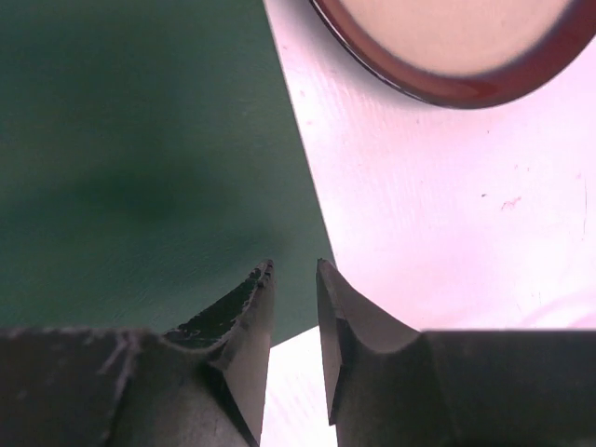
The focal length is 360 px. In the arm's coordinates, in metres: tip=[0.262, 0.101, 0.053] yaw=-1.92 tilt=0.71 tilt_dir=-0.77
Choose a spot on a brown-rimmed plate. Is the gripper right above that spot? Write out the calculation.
Brown-rimmed plate: at (506, 83)
Going straight down, the gripper lands at: (273, 245)
Error right in the image ≈ 0.119 m
Error up in the image ≈ 0.080 m
Image right, in the arm's axes = (cos(yaw), sin(yaw)) = (cos(-1.92), sin(-1.92)) = (-0.342, -0.940)
Image up, in the arm's axes = (-sin(yaw), cos(yaw)) = (0.940, -0.342)
Move = error right × image right + error up × image up = 0.119 × (-0.342, -0.940) + 0.080 × (0.940, -0.342) = (0.035, -0.139) m
Target = tip + move = (0.262, 0.101) + (0.035, -0.139) = (0.297, -0.038) m
Distance to move = √(0.035² + (-0.139)²) = 0.143 m
Lined up (within 0.02 m)? 0.143 ≥ 0.02, so no
